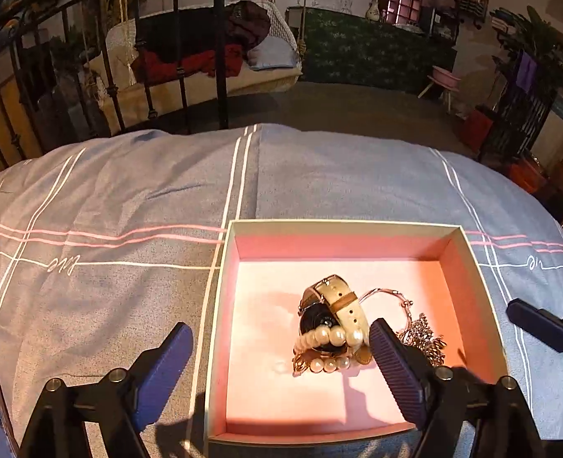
Input: So how far is the watch at x=332, y=301 from the blue-grey checked bedspread at x=115, y=206? Answer in cm.
Output: 27.4
Input: So how far is the pink-lined box at x=339, y=239 from the iron bed rail at x=221, y=57? Answer in cm.
Output: 72.5
Input: So how far is the point at x=441, y=98 from the point at x=123, y=385? Answer in cm.
Output: 327.5
Input: So how far is the point at x=432, y=445 from the point at x=383, y=350? Answer in cm.
Output: 5.4
Input: So how far is the point at x=145, y=120 from the point at x=345, y=204? Answer in cm.
Output: 119.4
Input: Which is the more faraway one, the point at x=145, y=120 or the iron bed rail at x=221, y=57?
Output: point at x=145, y=120
